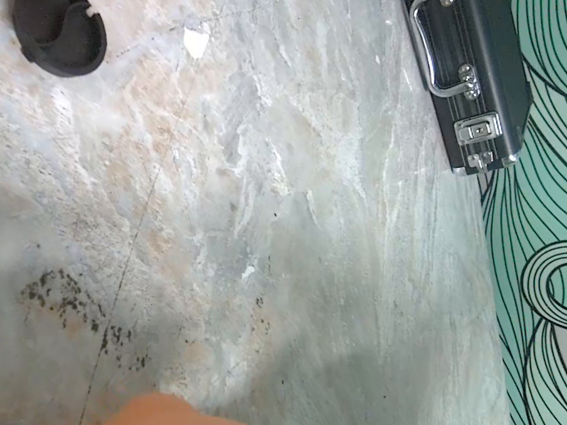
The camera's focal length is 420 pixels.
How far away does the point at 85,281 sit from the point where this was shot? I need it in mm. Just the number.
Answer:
137
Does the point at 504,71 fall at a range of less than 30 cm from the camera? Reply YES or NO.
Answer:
NO.
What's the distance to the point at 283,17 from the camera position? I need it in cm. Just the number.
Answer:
28.0
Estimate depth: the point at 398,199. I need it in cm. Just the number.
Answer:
40.0
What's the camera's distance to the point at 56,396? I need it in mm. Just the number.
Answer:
122
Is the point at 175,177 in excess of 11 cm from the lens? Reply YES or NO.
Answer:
YES.
